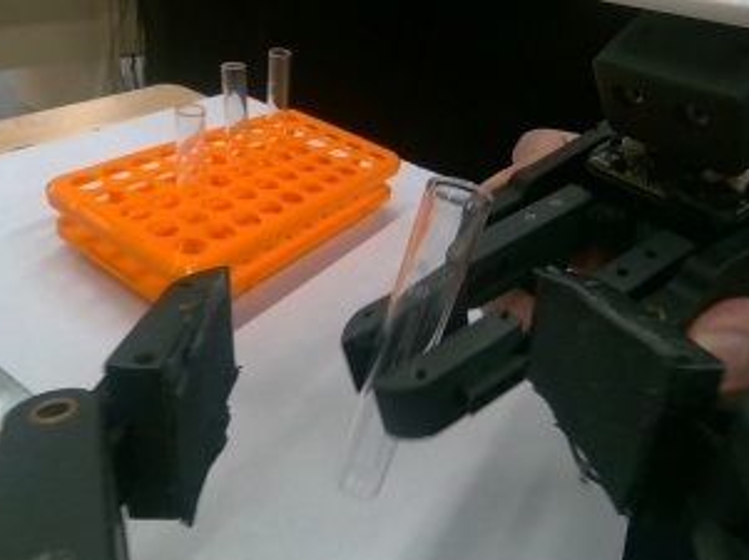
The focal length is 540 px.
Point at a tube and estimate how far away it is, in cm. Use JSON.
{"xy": [454, 205], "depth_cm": 11.8}
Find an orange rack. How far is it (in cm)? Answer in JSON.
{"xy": [289, 187], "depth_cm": 36.6}
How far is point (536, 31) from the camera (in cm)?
94.0
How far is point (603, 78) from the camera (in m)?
0.144
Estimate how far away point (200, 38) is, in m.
1.390
